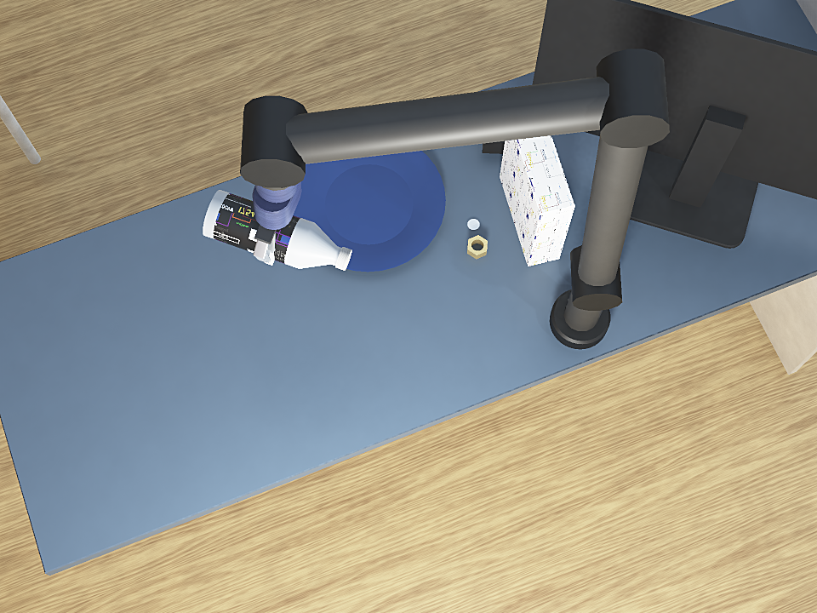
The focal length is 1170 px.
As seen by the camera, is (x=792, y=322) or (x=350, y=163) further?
(x=792, y=322)

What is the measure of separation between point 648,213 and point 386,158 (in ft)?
1.48

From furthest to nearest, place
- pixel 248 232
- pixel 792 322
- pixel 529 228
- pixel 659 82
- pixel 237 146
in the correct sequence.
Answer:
1. pixel 237 146
2. pixel 792 322
3. pixel 529 228
4. pixel 248 232
5. pixel 659 82

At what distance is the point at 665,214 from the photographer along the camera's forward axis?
197.3 centimetres

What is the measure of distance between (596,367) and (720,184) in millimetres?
851

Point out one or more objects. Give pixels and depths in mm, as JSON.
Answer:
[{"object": "plate", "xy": [375, 206], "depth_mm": 1988}, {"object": "monitor", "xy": [712, 111], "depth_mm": 1735}]

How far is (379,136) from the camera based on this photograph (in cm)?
127.7

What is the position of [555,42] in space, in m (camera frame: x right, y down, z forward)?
(0.216, -0.387, 1.725)

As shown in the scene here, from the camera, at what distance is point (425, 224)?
6.453ft

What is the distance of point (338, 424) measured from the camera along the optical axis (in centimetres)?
186.2

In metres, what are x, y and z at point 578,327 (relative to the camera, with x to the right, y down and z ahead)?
(0.269, 0.033, 1.862)

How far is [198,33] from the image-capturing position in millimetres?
3085

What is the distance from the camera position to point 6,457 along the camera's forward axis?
106.19 inches

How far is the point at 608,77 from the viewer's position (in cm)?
123.2

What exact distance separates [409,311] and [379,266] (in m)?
0.09

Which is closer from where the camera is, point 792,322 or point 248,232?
point 248,232

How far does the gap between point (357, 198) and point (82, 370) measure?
0.53m

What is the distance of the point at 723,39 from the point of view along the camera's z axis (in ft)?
5.21
